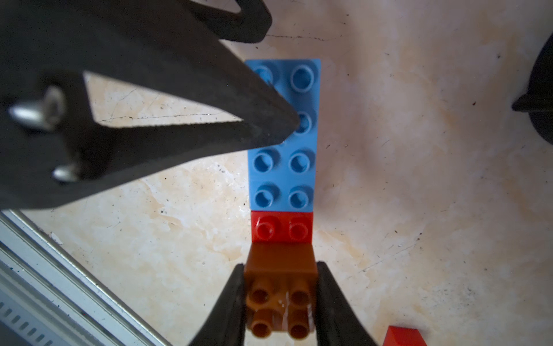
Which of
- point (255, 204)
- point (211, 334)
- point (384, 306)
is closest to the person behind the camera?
point (211, 334)

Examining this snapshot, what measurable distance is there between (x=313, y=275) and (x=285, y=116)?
0.203 feet

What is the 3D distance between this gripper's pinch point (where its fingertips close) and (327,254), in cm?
10.7

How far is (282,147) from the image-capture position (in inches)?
3.48

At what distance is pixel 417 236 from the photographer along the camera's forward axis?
18.0cm

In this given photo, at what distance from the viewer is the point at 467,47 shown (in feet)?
0.470

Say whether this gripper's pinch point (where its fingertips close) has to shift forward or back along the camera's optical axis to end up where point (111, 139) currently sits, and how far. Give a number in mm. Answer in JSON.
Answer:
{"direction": "back", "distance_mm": 36}

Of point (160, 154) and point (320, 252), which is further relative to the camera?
point (320, 252)

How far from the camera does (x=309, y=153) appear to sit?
0.088m

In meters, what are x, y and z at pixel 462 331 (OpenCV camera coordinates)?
(0.194, 0.157, 0.203)

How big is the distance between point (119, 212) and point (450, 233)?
312 mm

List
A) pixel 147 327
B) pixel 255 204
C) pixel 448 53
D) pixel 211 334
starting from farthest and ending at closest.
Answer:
pixel 147 327 > pixel 448 53 > pixel 255 204 > pixel 211 334

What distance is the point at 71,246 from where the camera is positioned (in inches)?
7.88

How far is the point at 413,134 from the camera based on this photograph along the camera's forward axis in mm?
159

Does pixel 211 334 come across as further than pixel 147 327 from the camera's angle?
No

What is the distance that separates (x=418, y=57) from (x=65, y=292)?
0.403 meters

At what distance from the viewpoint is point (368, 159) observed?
16.6 centimetres

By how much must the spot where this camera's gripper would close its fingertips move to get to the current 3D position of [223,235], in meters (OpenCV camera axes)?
(-0.053, 0.008, 0.093)

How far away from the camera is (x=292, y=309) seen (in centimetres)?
7.6

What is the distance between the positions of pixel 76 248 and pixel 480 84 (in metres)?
0.393

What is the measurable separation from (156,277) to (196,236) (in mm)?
67

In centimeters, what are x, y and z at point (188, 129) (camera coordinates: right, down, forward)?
(-3.1, -1.3, 6.7)

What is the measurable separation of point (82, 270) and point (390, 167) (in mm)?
325

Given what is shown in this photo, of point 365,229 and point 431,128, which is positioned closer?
point 431,128

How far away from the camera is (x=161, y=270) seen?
0.662 feet

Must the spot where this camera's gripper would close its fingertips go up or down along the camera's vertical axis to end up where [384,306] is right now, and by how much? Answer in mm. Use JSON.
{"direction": "down", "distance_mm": 80}

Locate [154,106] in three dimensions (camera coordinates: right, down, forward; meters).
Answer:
(-0.104, -0.050, 0.163)
